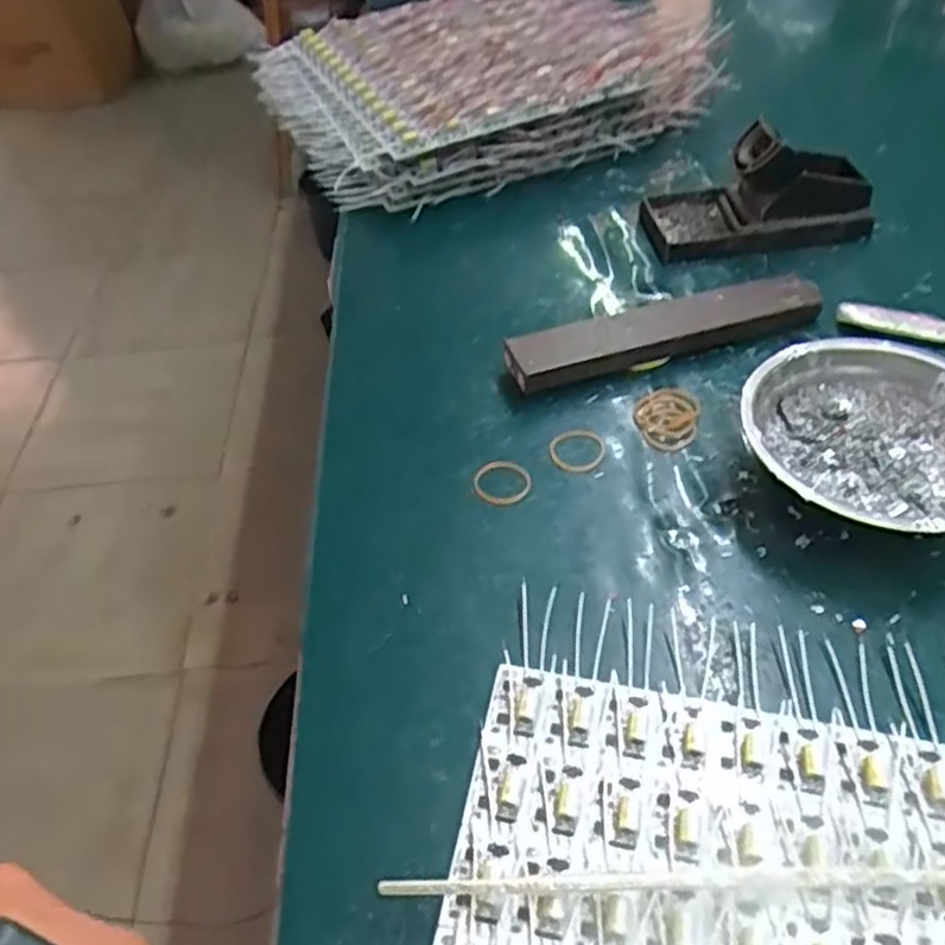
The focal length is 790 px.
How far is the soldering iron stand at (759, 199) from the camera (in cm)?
55.5
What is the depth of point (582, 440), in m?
0.429
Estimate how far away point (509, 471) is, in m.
0.417
